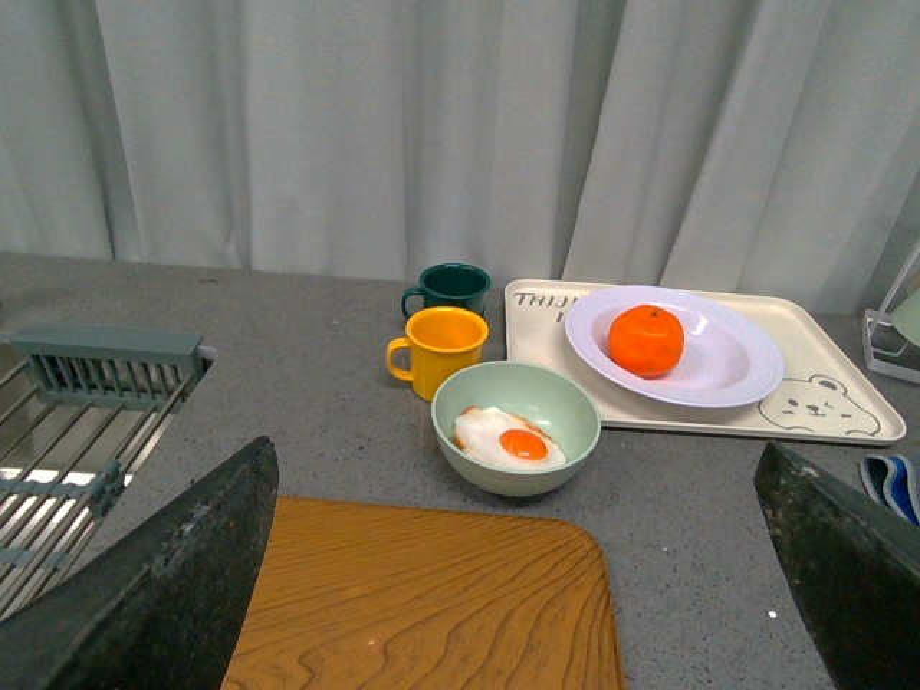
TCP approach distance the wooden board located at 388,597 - 15.6 centimetres
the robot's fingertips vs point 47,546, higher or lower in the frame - Higher
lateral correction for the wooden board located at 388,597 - Left
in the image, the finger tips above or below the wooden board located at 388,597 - Above
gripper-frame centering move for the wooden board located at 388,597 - Left 5.4 centimetres, down 24.6 centimetres
